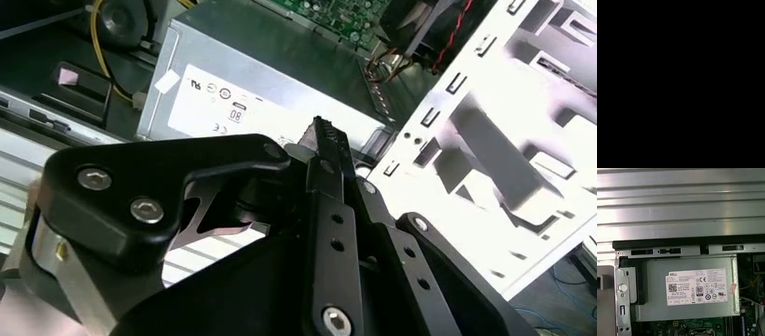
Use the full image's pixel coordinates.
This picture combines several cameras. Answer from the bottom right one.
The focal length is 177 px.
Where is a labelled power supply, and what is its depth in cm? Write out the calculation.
Pixel: (686, 292)
Endpoints: (646, 289), (737, 283)
Size in the image = √((737 - 646)² + (289 - 283)²) = 91 px
Actual size ≈ 11.6 cm
Distance = focal length × actual size / size in the image = 177 × 11.6 / 91 = 22.6 cm
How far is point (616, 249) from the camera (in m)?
0.214
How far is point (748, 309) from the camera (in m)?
0.363
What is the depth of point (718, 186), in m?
0.389
